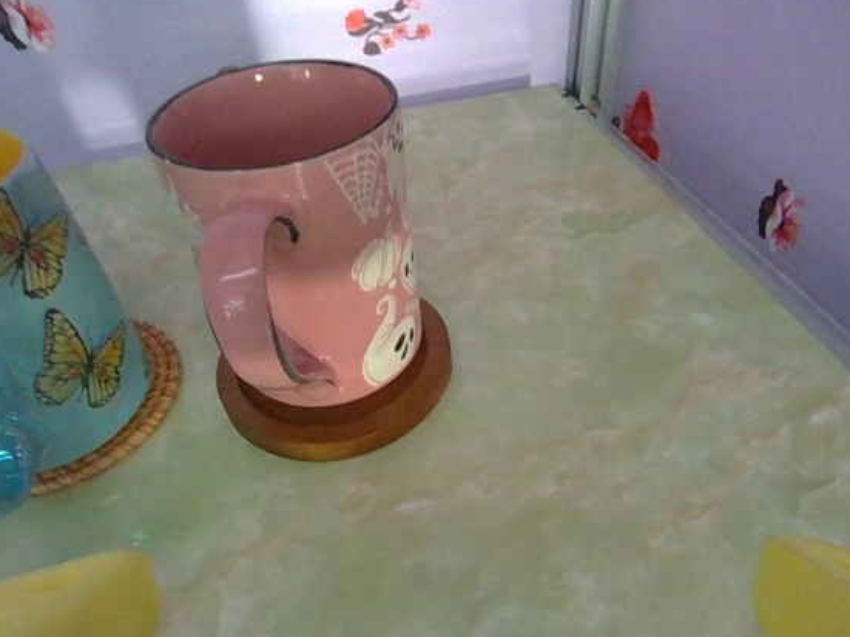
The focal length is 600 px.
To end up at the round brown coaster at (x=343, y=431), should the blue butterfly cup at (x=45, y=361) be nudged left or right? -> Right
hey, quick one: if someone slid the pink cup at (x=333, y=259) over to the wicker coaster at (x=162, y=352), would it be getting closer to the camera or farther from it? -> Farther
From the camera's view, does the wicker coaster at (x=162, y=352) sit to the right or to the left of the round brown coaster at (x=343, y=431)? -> Left
